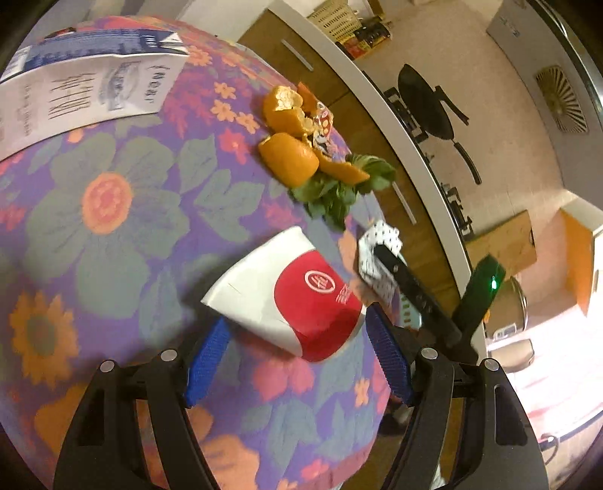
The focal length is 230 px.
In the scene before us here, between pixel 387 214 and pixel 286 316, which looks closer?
pixel 286 316

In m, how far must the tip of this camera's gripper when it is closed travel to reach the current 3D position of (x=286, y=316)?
0.016

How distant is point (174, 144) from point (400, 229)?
56.3 cm

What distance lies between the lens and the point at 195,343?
8.0 cm

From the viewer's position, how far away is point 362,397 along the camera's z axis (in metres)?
0.173

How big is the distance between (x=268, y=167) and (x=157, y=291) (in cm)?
14.1

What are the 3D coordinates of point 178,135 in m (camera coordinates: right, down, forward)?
(-0.088, -0.082, 0.135)

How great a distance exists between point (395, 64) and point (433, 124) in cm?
47.4

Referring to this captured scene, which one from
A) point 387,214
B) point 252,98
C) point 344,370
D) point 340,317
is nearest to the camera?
point 340,317

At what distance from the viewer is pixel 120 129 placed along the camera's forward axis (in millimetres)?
100

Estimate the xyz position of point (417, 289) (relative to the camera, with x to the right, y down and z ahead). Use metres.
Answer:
(0.113, 0.038, 0.203)

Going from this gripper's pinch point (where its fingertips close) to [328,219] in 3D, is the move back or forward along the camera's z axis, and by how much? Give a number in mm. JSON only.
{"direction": "forward", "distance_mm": 97}

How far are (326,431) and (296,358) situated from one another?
0.065 meters

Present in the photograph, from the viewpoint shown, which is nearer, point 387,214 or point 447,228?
point 447,228

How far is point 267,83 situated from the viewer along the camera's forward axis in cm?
26.6

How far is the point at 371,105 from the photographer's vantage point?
0.452 metres

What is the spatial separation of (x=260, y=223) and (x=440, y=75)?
1147mm

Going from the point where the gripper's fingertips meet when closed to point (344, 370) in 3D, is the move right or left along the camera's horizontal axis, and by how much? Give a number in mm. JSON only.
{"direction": "right", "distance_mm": 35}

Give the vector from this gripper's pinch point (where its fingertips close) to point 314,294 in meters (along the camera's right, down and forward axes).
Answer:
(0.008, -0.009, 0.000)

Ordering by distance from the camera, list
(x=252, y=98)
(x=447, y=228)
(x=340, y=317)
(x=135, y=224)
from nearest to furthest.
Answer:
1. (x=135, y=224)
2. (x=340, y=317)
3. (x=252, y=98)
4. (x=447, y=228)

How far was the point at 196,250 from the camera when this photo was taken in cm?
12.1

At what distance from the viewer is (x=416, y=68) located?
28.46 inches

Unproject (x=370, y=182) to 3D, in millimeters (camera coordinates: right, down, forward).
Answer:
(71, -69, 227)

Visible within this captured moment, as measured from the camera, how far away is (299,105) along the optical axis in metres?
0.239

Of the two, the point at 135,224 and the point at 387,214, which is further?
the point at 387,214

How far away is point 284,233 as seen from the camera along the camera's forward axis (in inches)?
5.90

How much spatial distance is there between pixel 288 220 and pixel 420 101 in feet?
2.276
